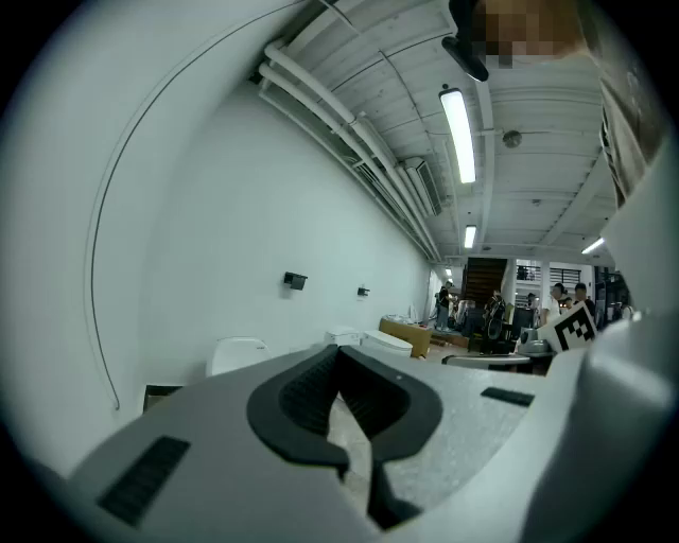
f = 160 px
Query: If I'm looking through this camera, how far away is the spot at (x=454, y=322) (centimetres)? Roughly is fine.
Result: Its depth is about 399 centimetres.
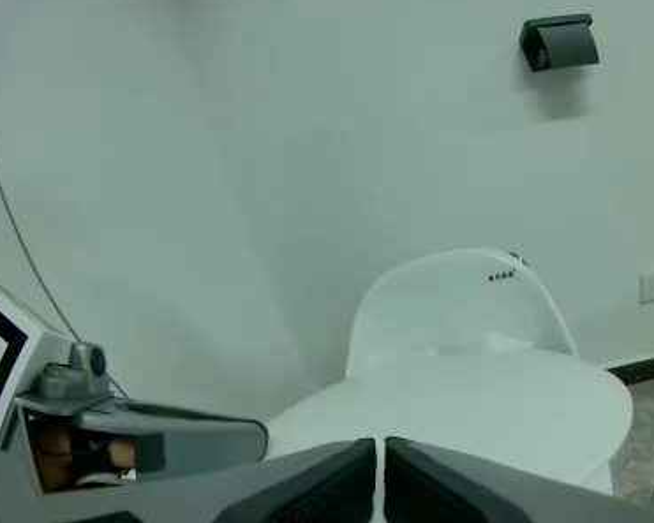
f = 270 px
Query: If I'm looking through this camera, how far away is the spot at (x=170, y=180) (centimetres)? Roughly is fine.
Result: Its depth is about 85 centimetres.
